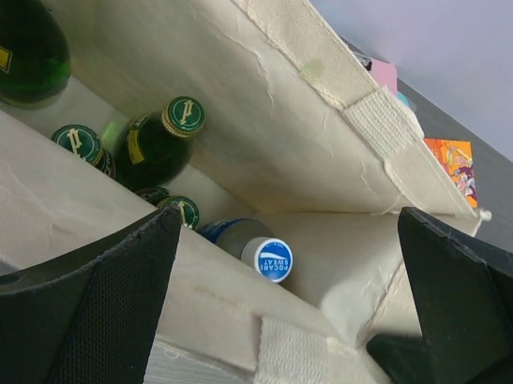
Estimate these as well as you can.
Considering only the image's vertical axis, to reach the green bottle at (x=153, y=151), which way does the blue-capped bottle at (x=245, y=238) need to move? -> Up.
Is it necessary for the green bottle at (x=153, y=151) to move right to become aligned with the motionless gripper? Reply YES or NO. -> YES.
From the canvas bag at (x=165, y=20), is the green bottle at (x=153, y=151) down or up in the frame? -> Down.
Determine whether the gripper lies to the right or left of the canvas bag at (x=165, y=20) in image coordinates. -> Right.
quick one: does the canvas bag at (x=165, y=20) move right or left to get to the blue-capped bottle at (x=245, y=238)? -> Right.
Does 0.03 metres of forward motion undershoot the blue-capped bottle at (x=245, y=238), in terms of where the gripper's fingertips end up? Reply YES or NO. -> YES.
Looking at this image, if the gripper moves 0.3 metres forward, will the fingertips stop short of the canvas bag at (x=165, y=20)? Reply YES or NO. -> NO.
